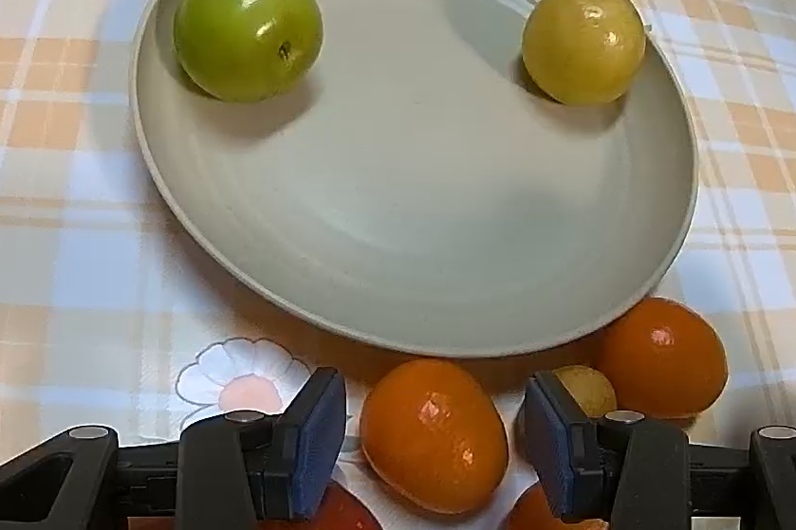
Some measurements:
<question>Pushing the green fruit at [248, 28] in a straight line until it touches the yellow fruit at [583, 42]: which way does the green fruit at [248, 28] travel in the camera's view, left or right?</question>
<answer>right</answer>
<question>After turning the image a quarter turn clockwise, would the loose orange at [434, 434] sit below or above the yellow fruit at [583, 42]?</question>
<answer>above</answer>
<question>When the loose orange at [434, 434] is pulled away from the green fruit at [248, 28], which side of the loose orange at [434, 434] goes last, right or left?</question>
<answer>left</answer>
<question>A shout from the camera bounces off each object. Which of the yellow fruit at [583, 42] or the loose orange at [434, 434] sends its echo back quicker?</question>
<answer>the loose orange</answer>
